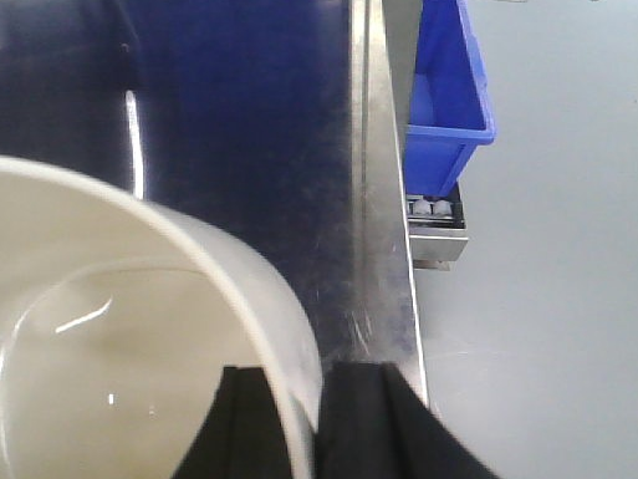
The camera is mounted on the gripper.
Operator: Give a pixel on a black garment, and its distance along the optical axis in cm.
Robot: Not visible
Operator: Estimate the camera's range to the white bin at (73, 375). (Unit: cm)
Robot: 17.2 cm
Operator: Give the depth of the blue crate relative to the camera. (Unit: cm)
Robot: 120.4 cm
Operator: Does this frame include the steel tabletop?
Robot: Yep
